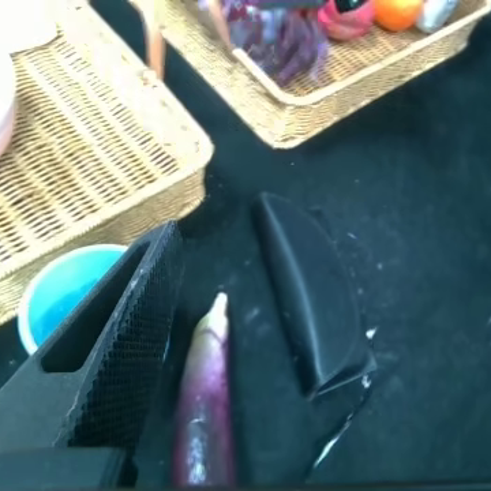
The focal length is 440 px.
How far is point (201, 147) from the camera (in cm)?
35.6
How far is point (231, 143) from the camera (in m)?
0.452
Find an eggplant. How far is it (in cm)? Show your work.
Location: (206, 396)
Edges: (180, 389), (228, 389)
Span in the image = 228 - 180 = 48 px
Real span ≈ 3.2 cm
Distance = focal length × real span / span in the image = 440 × 3.2 / 48 = 29.3 cm
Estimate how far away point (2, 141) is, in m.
0.322
